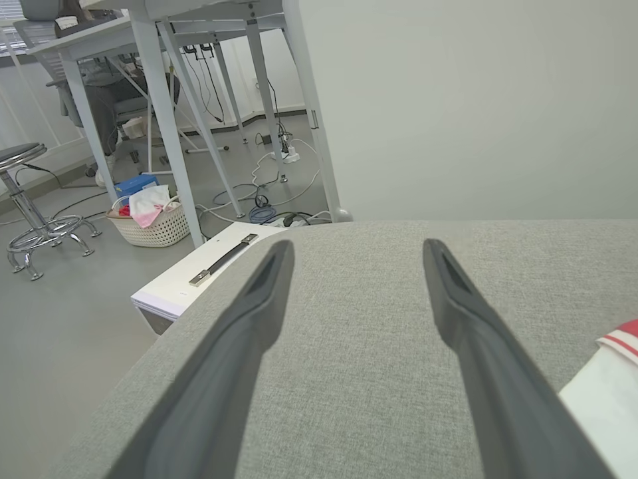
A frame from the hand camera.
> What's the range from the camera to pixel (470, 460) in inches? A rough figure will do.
about 6 inches
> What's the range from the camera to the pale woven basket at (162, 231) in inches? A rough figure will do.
about 48 inches
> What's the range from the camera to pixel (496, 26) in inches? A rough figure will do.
about 17 inches
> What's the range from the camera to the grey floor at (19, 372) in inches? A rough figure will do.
about 35 inches
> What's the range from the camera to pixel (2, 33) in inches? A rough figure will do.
about 81 inches
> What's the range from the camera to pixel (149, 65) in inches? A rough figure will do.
about 34 inches
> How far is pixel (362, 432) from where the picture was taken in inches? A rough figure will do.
about 8 inches
